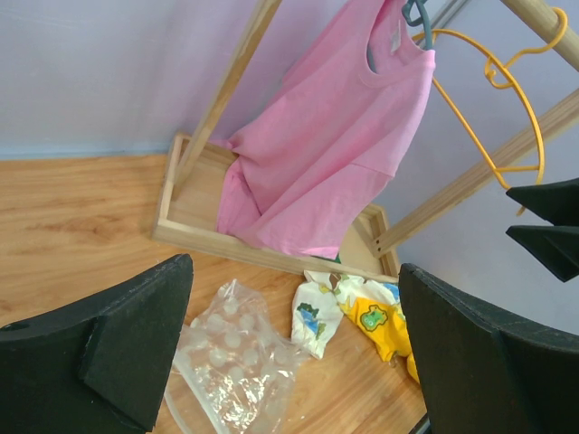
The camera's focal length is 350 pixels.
[request] From where this photo was taken, how far away is the spot at x=261, y=23? (in centimeters) Number only.
[reply] 42.8
[request] I'd like to know how much farther the spot at x=491, y=132 is than the spot at x=22, y=326 from where the camera is. (in centimeters) Number only.
[reply] 72.5
[request] How much more distant from the viewpoint is the spot at x=410, y=248 than the spot at x=312, y=247? (in centimeters) Number only.
[reply] 47.5
[request] I'd like to know the distance between the spot at x=370, y=250 and the spot at x=312, y=247. (in centimeters) Number only.
[reply] 44.0
